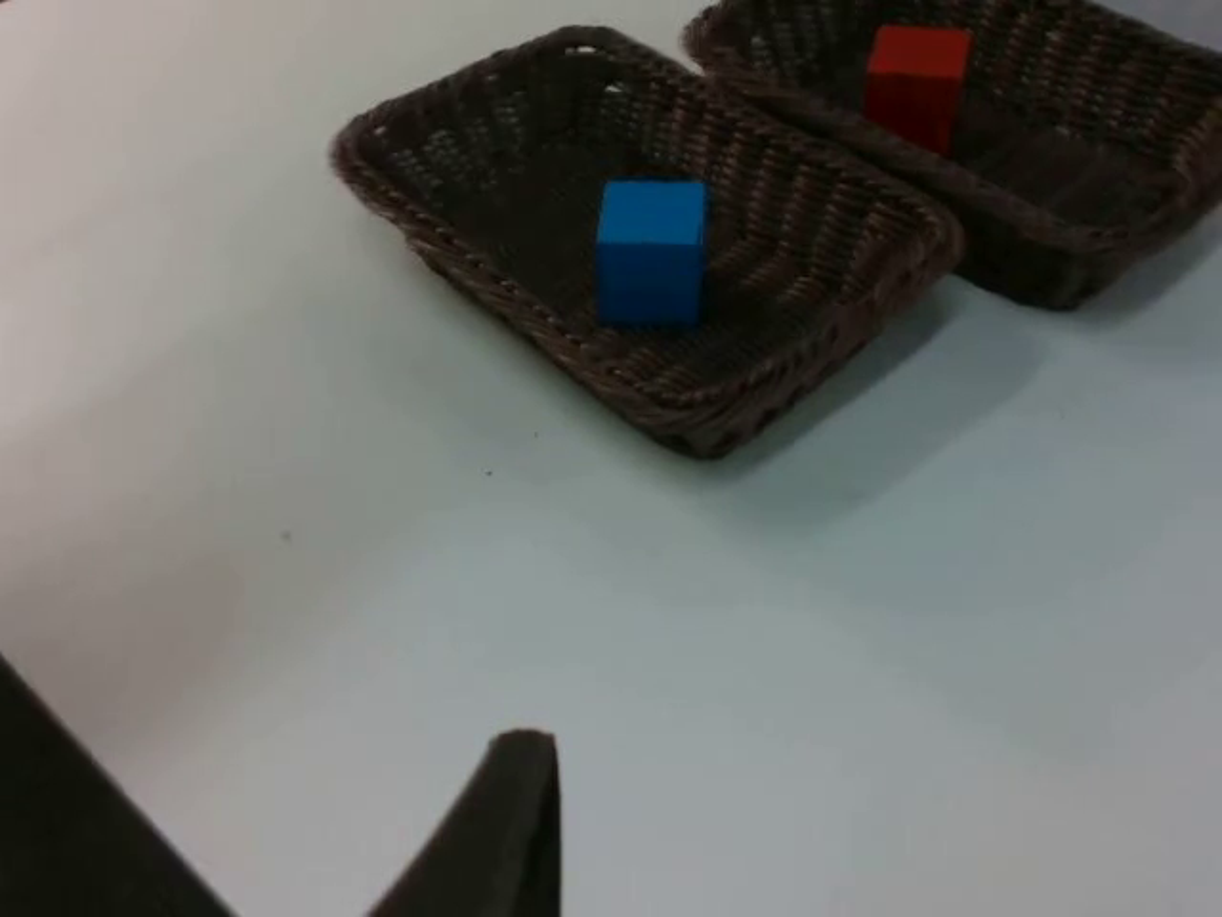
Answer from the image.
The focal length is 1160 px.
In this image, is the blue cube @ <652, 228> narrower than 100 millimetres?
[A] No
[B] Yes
[B]

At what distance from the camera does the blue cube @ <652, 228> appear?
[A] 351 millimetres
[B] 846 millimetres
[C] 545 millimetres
[C]

